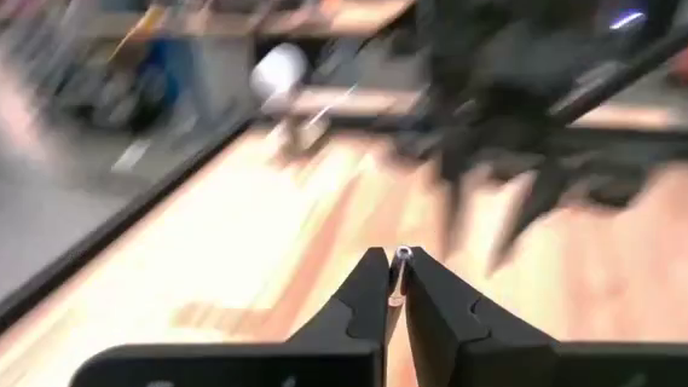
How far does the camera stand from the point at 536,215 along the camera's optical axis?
0.815ft

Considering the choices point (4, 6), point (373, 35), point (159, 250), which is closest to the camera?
point (159, 250)

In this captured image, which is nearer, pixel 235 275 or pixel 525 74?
pixel 525 74

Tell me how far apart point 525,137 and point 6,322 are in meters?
0.510

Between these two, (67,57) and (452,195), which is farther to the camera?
(67,57)

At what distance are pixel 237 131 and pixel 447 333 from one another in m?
0.715

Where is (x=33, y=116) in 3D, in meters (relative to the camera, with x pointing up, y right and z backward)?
(0.572, -2.318, -3.011)

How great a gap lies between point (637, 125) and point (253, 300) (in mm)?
663

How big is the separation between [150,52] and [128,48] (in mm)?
214

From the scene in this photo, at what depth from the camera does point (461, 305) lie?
7.1 centimetres

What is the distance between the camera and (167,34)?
222.0 centimetres

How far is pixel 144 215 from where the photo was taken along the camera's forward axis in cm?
54.9

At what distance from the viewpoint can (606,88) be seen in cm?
53.4

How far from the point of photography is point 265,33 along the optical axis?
194.3 centimetres

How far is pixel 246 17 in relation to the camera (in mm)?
2072

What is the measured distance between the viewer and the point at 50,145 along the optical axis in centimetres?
303.2

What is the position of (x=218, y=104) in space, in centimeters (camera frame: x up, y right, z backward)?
(71.4, -100.9, -320.3)

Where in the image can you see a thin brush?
(398, 276)
